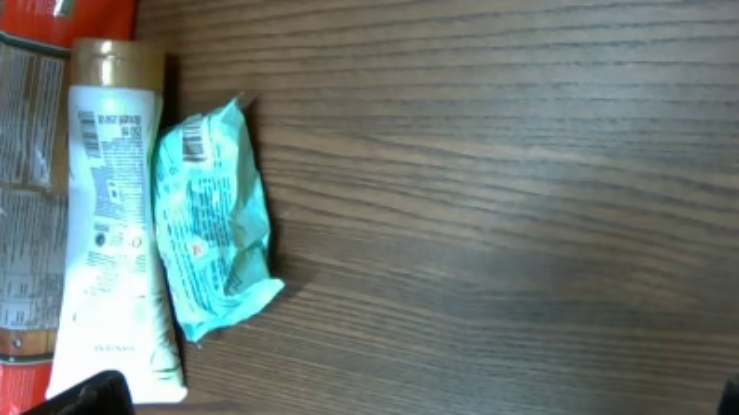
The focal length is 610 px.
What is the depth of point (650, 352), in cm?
29.8
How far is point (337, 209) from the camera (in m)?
0.338
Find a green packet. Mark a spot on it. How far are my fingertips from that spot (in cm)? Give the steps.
Where the fingertips would meet: pixel (419, 406), depth ≈ 9.5 cm
Green packet: pixel (209, 194), depth ≈ 32.4 cm
Forward = object depth - fingertip depth = 32.4 - 9.5 = 22.9 cm
Right of the fingertips ≈ -11.3 cm
Down from the fingertips ≈ -3.0 cm
Distance = sqrt(forward^2 + right^2 + down^2) = sqrt(22.9^2 + (-11.3)^2 + (-3.0)^2) = 25.7 cm
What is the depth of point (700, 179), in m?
0.288
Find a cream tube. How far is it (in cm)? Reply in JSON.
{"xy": [114, 326], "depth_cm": 34.0}
